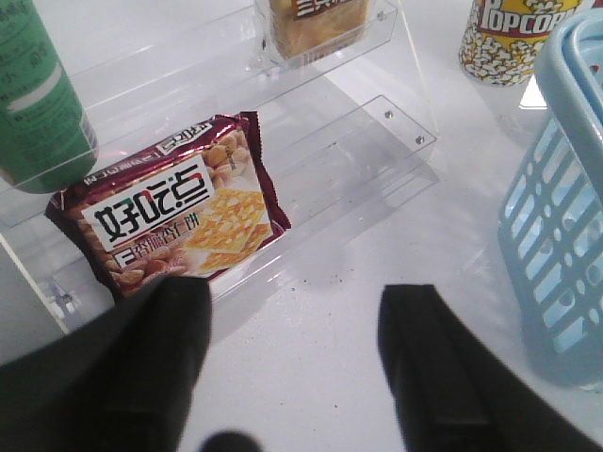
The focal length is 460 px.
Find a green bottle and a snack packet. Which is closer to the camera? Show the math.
Green bottle: at (47, 136), depth: about 27.4 cm
Snack packet: at (187, 206), depth: about 31.3 cm
Comparison: 27.4 < 31.3
Closer: green bottle
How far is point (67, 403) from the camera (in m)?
0.069
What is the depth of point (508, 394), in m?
0.077
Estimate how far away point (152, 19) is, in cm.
59.2
